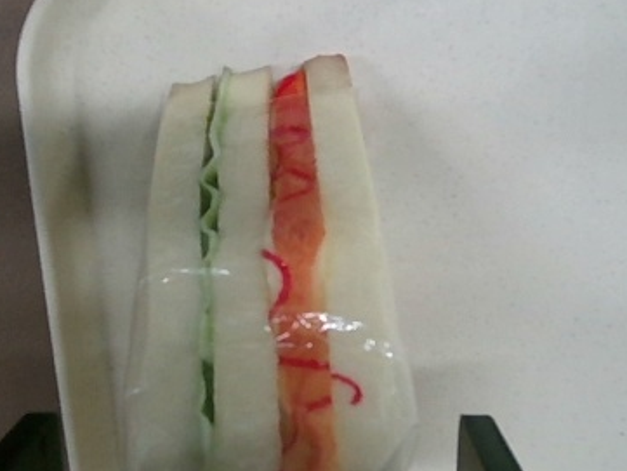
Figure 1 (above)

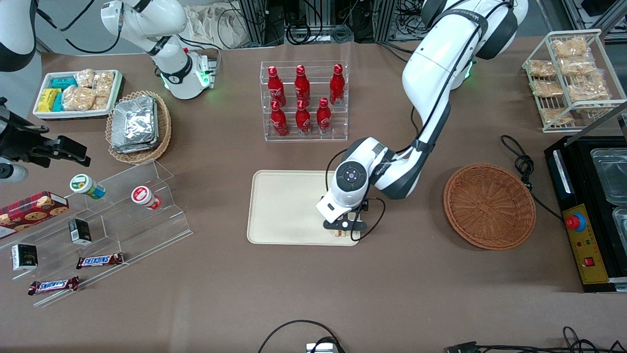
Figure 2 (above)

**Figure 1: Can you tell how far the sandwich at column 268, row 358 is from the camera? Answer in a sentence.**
Relative to the camera, the sandwich at column 268, row 358 sits at a depth of 5.1 in.

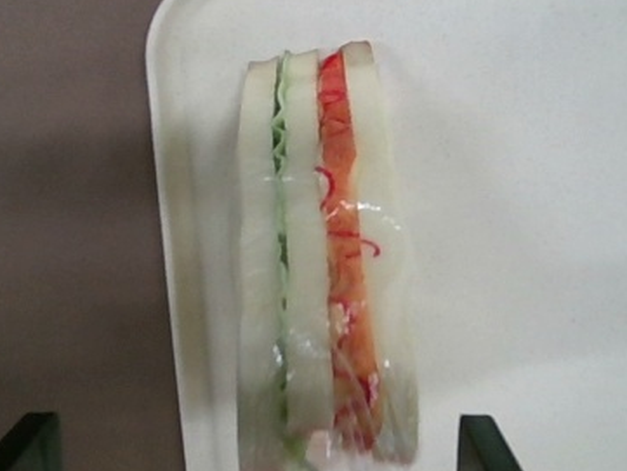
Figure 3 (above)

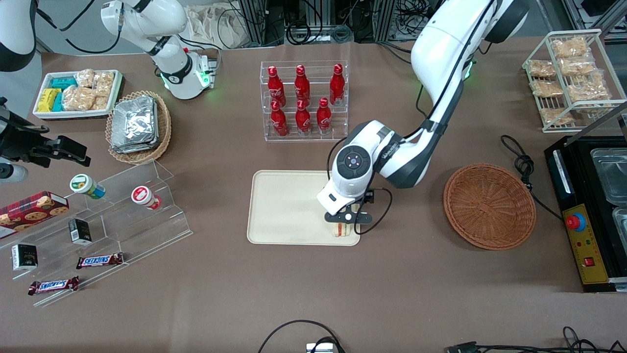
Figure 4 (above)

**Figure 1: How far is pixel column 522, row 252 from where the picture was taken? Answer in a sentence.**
The photo places pixel column 522, row 252 at a depth of 7.5 in.

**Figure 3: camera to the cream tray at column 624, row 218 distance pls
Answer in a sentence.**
The z-distance from the camera to the cream tray at column 624, row 218 is 10.4 in.

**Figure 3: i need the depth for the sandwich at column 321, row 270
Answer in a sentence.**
Looking through the camera, the sandwich at column 321, row 270 is about 7.8 in away.

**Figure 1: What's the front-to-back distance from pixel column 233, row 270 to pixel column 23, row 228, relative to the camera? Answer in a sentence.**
The front-to-back separation from pixel column 233, row 270 back to pixel column 23, row 228 is 1.9 in.

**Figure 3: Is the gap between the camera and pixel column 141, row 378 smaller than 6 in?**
no

